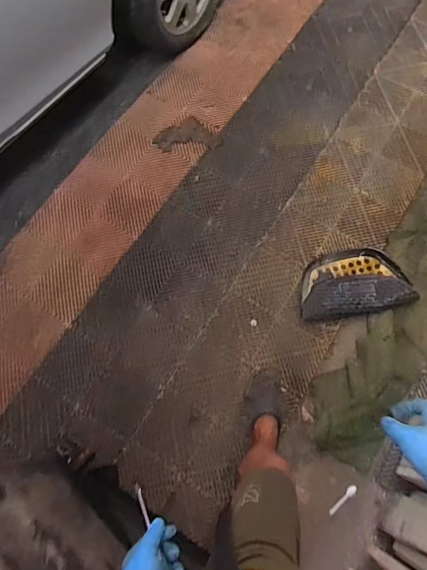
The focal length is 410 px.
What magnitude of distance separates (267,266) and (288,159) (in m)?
0.485

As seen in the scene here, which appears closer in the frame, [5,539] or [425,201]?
[5,539]

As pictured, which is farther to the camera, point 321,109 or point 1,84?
point 321,109

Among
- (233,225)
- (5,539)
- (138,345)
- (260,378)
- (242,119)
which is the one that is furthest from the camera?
(242,119)

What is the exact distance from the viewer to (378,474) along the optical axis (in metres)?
1.244

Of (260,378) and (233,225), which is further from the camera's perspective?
(233,225)

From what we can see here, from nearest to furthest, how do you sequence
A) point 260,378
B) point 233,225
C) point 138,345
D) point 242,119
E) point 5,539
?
1. point 5,539
2. point 260,378
3. point 138,345
4. point 233,225
5. point 242,119

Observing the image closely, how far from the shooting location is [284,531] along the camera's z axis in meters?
0.699

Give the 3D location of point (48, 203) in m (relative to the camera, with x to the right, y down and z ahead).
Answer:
(-0.666, -0.330, 1.663)

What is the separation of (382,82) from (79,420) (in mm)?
1883

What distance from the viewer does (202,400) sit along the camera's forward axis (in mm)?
1361

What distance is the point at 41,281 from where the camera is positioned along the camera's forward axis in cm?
152.0

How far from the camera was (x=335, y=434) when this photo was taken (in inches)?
49.23

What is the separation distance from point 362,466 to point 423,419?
0.852 m

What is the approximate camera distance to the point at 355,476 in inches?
49.69

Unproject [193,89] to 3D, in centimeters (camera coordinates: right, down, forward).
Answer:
(-8.9, -88.0, 184.7)

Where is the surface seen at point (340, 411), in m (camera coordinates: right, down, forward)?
(0.399, 0.399, 1.297)

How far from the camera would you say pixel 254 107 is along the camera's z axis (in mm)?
1823

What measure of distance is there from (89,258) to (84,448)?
685mm

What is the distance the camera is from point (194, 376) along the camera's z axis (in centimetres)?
139.1

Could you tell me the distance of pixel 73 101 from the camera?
1.702m

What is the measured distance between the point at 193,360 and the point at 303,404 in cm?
39.6

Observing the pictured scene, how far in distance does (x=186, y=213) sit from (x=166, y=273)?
0.885 ft
